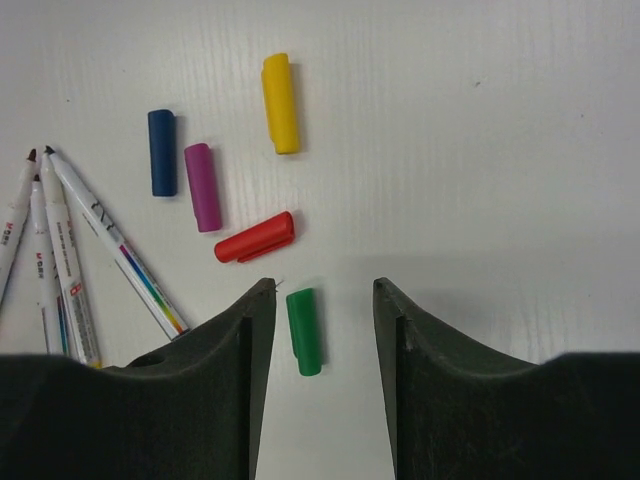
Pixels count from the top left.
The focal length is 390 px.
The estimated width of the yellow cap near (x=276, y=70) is 1.3 centimetres.
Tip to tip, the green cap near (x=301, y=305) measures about 4.0 centimetres.
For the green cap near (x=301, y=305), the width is 1.2 centimetres.
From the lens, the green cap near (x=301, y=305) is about 18.1 centimetres away.
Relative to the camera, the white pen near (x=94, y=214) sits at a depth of 20.7 centimetres.
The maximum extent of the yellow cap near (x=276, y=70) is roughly 4.2 centimetres.
